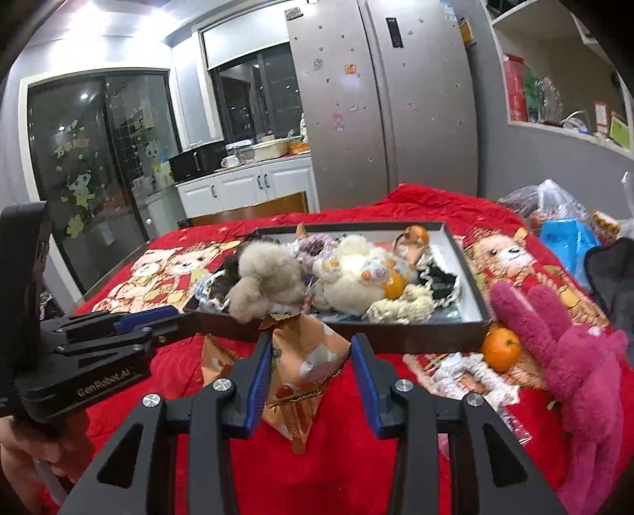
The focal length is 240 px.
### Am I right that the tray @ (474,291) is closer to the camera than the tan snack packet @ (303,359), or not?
nope

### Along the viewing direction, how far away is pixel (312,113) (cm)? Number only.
101.7

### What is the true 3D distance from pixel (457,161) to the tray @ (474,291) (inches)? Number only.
44.0

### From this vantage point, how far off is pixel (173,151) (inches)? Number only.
74.9

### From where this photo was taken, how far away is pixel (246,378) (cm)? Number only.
7.9

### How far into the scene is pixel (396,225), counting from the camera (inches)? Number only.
13.5

